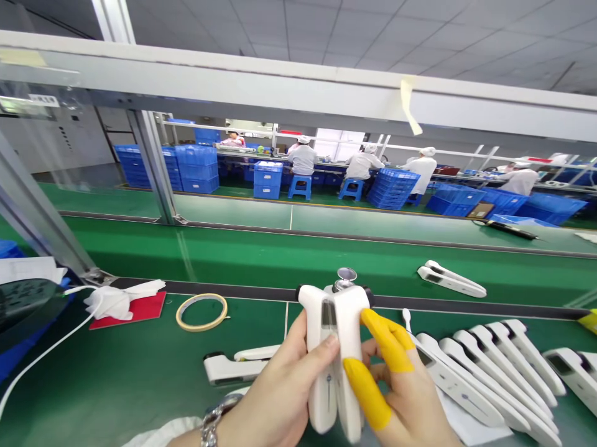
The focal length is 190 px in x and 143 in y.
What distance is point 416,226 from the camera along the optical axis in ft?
3.967

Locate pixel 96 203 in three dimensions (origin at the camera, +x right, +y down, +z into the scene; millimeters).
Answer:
(-897, -117, 830)

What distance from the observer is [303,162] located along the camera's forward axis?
308.0cm

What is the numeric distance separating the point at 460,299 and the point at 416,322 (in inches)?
9.36

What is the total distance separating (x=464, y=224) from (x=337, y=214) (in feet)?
2.379

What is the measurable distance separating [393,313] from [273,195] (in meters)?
2.965

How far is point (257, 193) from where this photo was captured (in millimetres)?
3211

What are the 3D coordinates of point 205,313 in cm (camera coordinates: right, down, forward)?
(-18.3, 23.4, 37.2)

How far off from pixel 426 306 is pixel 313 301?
0.450 meters

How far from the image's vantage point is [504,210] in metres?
3.713

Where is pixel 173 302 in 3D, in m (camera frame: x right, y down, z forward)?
(-0.261, 0.217, 0.393)

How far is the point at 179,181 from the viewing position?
309.5 centimetres

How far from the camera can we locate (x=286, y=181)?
386.5 cm

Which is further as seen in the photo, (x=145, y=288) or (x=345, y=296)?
(x=145, y=288)

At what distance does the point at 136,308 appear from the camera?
361mm

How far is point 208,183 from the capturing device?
3.159 metres

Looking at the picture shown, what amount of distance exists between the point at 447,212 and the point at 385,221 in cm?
281.3

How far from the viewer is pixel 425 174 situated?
122.48 inches

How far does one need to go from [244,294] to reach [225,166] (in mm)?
4746
